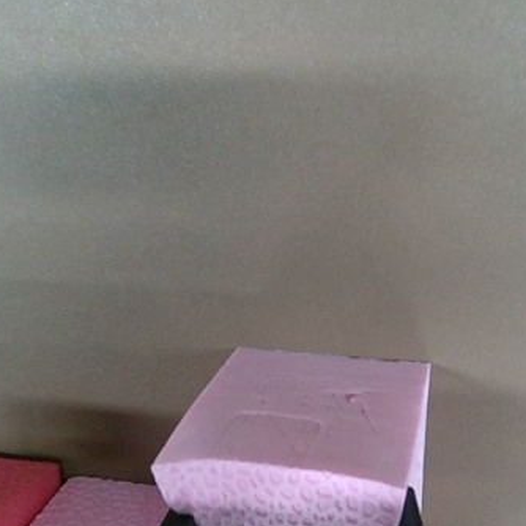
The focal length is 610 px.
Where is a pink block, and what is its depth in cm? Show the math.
Pixel: (292, 462)
Opposite edges: (169, 503), (397, 520)
Size in pixels = sqrt((397 - 169)^2 + (520 - 503)^2) = 229 px
True size: about 5.2 cm
Distance = focal length * true size / size in pixels = 610 * 5.2 / 229 = 13.9 cm
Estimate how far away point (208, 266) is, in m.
0.180
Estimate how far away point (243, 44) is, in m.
0.157
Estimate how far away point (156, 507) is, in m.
0.199
